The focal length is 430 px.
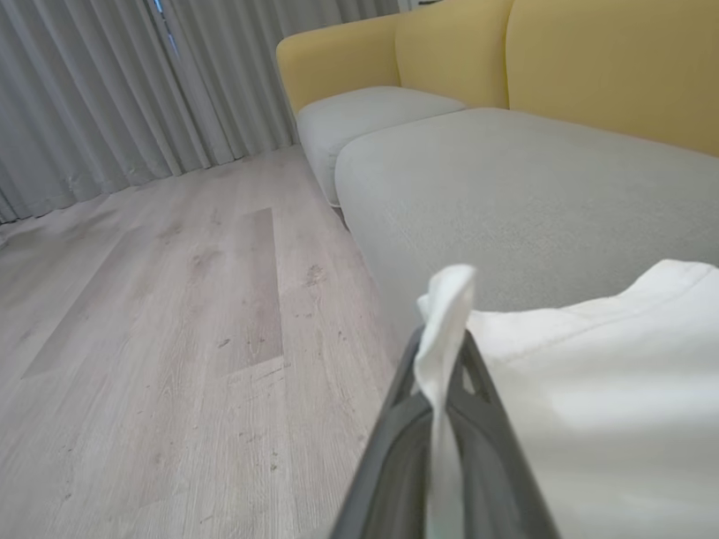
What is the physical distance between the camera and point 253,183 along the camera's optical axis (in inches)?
102.21

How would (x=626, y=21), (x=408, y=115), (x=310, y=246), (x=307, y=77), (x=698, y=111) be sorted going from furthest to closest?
(x=307, y=77)
(x=310, y=246)
(x=408, y=115)
(x=626, y=21)
(x=698, y=111)

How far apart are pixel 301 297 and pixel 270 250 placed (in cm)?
42.1

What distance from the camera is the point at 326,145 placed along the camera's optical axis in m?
1.535

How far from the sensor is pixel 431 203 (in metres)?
0.705

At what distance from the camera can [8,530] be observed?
32.32 inches

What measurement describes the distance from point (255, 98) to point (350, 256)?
87.29 inches

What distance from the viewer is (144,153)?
10.651ft

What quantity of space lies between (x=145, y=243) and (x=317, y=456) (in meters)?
1.655

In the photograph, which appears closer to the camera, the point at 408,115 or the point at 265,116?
the point at 408,115

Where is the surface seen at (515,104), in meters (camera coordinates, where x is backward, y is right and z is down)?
(-1.335, 0.490, -0.524)

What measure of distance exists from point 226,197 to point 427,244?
6.760 ft

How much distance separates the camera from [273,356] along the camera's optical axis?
1.066 m

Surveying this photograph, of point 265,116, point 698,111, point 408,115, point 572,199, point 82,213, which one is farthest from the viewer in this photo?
point 265,116

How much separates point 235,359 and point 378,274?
1.556ft

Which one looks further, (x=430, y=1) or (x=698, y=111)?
(x=430, y=1)

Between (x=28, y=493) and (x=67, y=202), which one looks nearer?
(x=28, y=493)

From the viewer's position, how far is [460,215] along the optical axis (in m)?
0.624

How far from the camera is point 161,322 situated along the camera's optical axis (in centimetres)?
137.9

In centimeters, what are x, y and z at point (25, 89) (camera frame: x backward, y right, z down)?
(-299.9, -201.2, -108.7)

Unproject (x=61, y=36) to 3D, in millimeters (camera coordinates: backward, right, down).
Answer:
(-2930, -1758, -1383)

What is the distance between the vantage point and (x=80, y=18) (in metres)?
2.904

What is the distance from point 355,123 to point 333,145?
0.117m
